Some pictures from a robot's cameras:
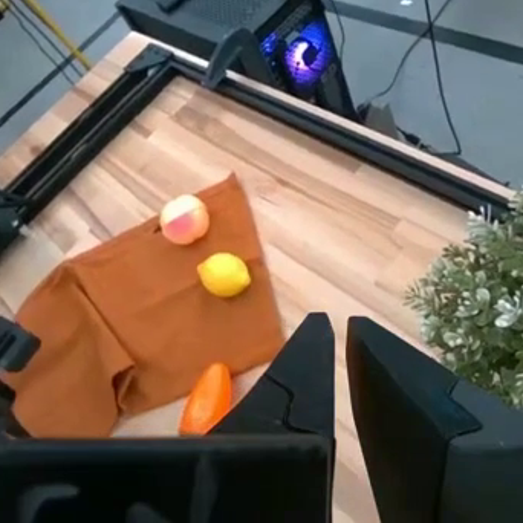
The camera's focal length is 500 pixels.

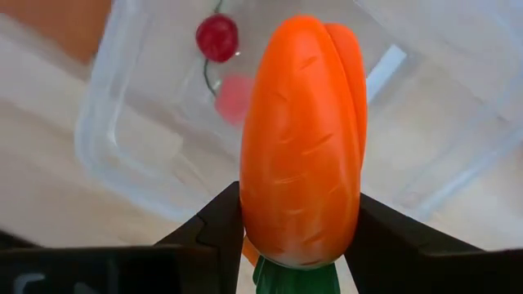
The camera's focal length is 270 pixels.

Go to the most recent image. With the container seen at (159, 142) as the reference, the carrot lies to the right in the picture.
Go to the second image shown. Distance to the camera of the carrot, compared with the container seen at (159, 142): closer.
